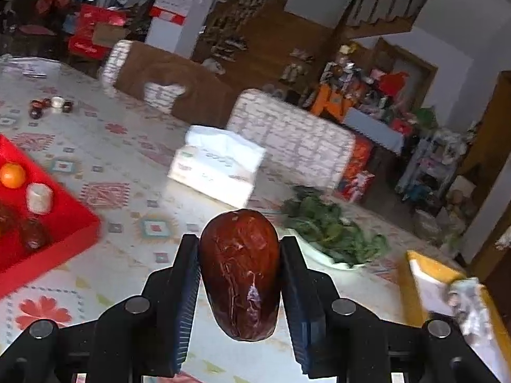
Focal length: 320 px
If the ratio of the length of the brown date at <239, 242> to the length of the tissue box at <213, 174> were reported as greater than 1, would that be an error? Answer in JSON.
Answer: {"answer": "yes"}
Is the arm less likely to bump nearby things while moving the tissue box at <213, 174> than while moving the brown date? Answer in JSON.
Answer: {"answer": "no"}
